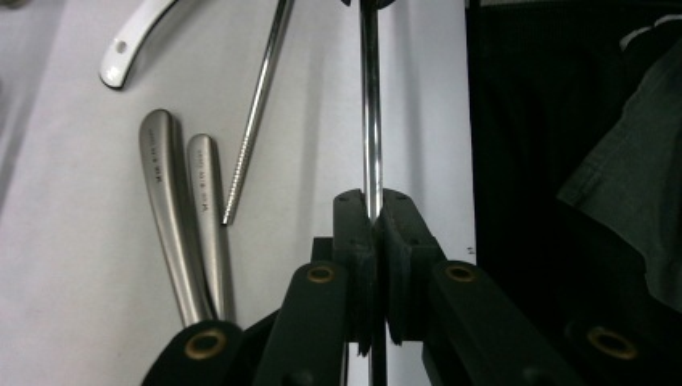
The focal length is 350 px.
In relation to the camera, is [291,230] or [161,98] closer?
[291,230]

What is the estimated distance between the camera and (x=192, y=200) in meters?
0.156

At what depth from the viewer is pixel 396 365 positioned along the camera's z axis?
0.117m

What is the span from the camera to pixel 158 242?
0.507 feet

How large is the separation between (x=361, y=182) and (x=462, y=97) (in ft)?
0.201

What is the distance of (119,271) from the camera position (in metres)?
0.153

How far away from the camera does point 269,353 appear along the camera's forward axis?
0.170 feet

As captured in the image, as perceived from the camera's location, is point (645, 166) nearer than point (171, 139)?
No

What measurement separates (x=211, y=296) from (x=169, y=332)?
2.4 centimetres

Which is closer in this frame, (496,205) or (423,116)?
(423,116)

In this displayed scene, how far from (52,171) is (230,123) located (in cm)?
9.2

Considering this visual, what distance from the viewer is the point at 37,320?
15.0 centimetres

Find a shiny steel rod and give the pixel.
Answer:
(370, 103)

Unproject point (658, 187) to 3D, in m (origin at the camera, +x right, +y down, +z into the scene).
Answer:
(0.178, -0.003, 0.194)

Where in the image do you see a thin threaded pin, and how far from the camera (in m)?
(253, 113), 0.166 m

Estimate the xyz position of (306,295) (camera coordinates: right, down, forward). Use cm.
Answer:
(-0.6, 1.9, 6.5)

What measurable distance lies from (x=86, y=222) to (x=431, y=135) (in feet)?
0.536

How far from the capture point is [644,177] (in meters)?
0.192

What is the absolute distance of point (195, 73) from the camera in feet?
0.578
